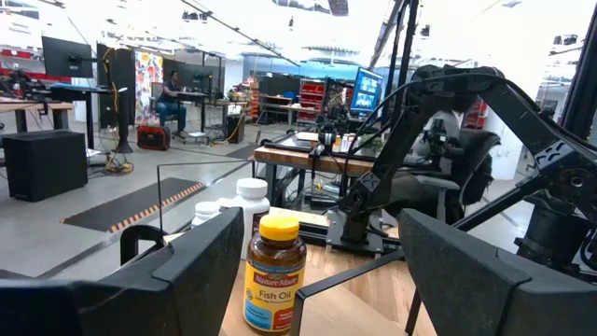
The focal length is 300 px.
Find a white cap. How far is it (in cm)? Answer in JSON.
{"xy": [252, 187], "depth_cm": 50.2}
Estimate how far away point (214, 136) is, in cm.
562.1
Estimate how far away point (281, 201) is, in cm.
235.0
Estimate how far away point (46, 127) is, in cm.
324.5
